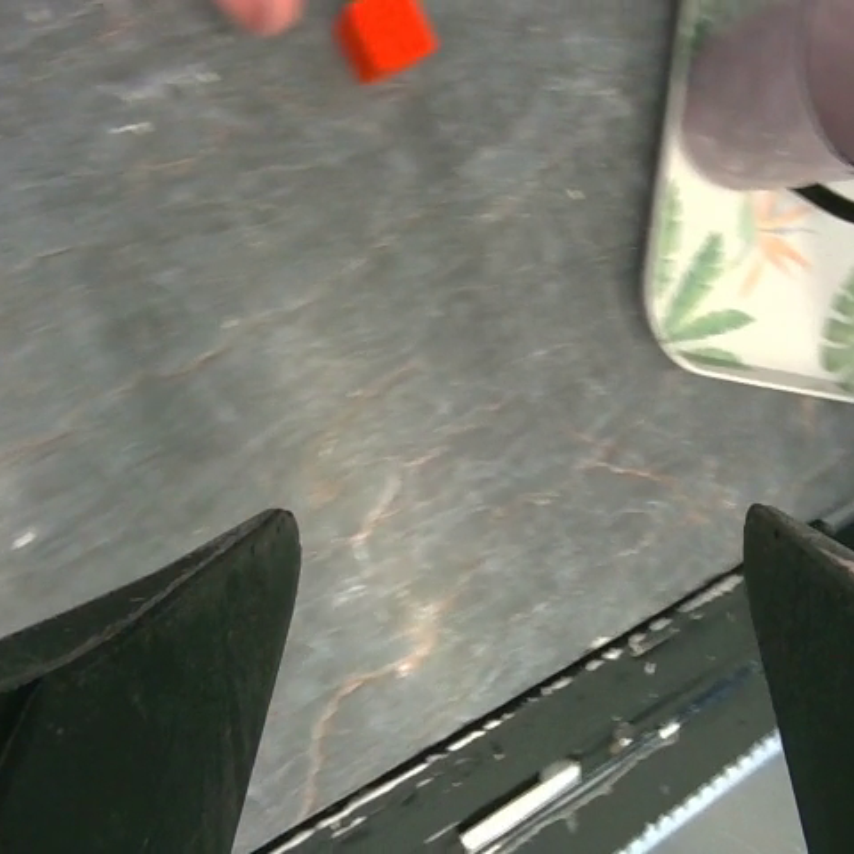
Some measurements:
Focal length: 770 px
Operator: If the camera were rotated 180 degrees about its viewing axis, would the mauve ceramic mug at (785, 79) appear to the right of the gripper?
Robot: No.
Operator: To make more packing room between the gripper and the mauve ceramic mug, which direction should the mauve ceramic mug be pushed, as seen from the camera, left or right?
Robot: Right.
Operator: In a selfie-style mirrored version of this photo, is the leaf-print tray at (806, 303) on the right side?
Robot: No.
